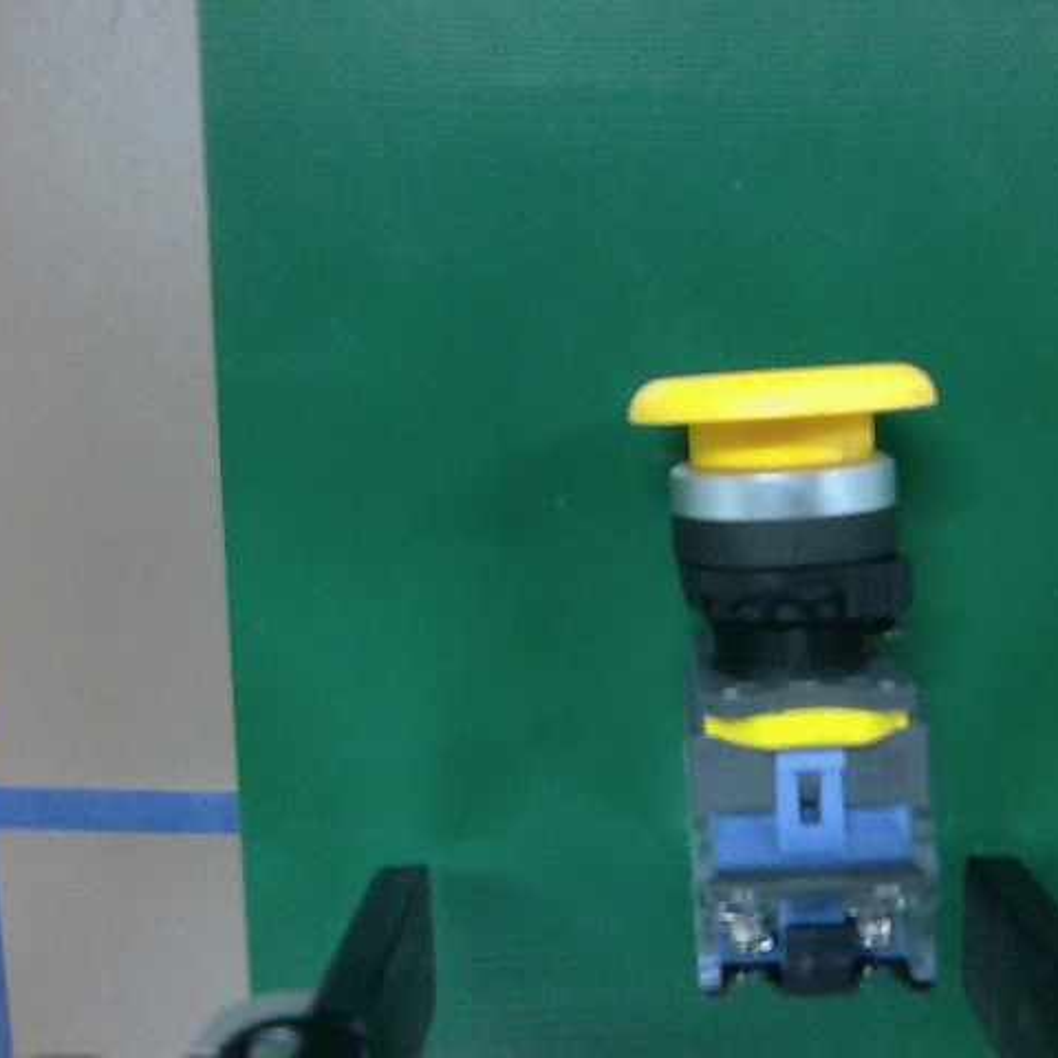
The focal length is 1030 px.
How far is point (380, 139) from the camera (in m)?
0.142
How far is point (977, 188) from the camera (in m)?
0.141
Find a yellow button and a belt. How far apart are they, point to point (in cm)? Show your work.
Yellow button: at (783, 400), depth ≈ 12.8 cm
Belt: at (457, 329), depth ≈ 14.5 cm
Difference across the image ≈ 4.5 cm
Depth difference = 14.5 - 12.8 = 1.7 cm
Straight-line distance = √(difference across the image² + depth difference²) = √(4.5² + 1.7²) = 4.8 cm
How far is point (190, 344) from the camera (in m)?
0.218
